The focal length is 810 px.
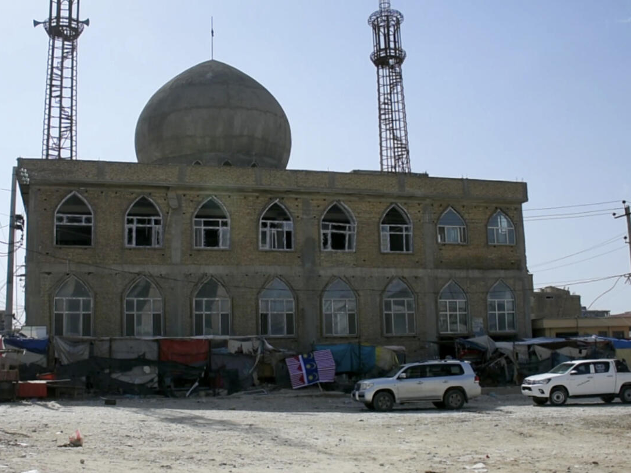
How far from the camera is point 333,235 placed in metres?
32.6

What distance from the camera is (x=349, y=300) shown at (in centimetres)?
3228

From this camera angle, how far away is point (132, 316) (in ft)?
98.0

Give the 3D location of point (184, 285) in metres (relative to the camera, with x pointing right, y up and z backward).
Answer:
(-4.93, -1.83, -30.45)

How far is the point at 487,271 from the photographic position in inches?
1347

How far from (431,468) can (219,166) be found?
2183cm

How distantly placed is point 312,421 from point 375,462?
6.66m

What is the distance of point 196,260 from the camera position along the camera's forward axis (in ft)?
101

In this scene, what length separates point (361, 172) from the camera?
33908 millimetres

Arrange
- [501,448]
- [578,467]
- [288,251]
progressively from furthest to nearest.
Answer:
[288,251] > [501,448] > [578,467]

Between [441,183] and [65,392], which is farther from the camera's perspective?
[441,183]

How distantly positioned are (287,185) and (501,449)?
2000cm

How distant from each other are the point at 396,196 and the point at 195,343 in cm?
1111

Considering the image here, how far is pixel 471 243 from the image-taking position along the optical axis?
112 ft

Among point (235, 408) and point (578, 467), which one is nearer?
point (578, 467)

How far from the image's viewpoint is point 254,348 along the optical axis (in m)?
27.9

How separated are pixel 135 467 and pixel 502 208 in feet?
87.5

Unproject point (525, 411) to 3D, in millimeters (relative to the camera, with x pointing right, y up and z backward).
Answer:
(5319, -4436, -20504)

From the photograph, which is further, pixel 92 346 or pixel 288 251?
pixel 288 251

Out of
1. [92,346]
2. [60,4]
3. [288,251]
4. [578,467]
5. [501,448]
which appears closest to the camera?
[578,467]

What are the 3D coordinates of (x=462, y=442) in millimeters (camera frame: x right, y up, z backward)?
(2566, -3606, -14158)

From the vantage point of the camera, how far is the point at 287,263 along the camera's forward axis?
31718mm

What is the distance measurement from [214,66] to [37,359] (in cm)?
1603
